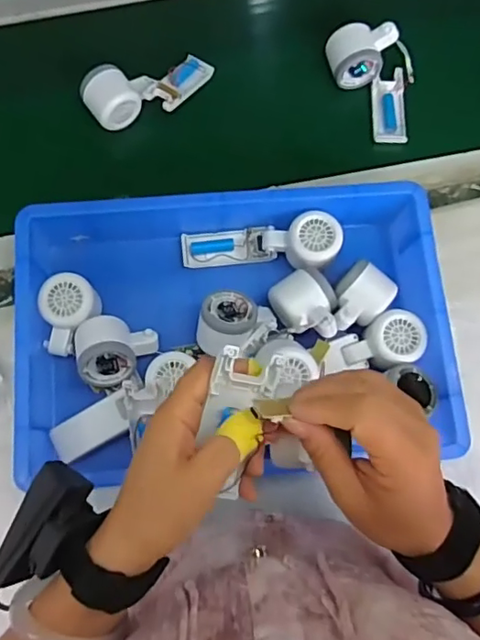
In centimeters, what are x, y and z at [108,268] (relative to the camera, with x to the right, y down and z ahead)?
(-15.0, -5.9, 63.1)

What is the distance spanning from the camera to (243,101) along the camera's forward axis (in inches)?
30.84

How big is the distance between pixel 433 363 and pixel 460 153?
0.28m

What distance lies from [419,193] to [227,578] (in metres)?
0.43

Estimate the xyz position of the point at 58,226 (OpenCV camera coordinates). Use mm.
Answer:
(-202, -103, 612)

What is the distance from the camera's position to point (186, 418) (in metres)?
0.32

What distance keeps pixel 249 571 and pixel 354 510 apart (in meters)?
0.09

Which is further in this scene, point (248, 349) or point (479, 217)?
point (479, 217)

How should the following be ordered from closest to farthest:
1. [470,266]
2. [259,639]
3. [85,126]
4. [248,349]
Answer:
[259,639], [248,349], [470,266], [85,126]

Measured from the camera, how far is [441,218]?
2.229ft

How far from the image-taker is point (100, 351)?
550 mm

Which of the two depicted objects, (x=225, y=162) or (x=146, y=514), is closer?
(x=146, y=514)

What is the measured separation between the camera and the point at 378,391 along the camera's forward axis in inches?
12.46

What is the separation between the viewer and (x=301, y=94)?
0.77 m

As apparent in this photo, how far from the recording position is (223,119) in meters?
0.80

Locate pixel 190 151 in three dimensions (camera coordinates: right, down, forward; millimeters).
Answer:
(-73, -243, 805)

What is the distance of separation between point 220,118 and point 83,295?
0.37m

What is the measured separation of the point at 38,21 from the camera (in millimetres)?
709

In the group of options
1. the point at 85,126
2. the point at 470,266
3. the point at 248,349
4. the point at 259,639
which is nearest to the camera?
the point at 259,639

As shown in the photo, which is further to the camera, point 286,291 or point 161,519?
point 286,291

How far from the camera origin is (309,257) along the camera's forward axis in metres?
0.60

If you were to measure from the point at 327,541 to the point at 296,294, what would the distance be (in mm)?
240

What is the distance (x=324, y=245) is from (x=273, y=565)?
342 millimetres
